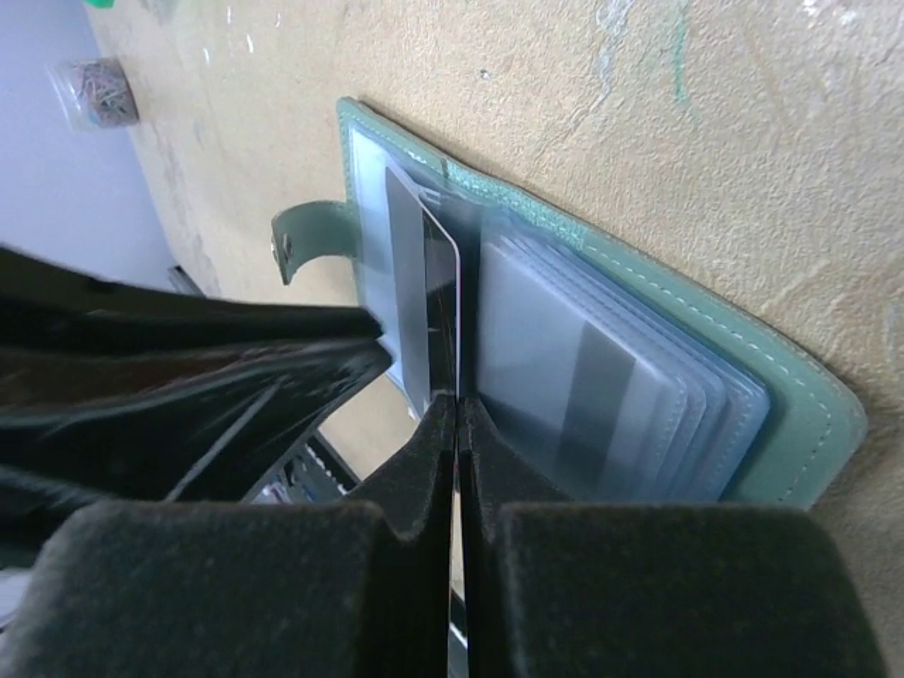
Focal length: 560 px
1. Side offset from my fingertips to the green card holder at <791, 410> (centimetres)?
5.2 cm to the right
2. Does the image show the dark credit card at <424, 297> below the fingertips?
no
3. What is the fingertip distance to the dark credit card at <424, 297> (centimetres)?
3.2 cm
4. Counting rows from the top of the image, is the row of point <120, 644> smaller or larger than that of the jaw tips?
larger
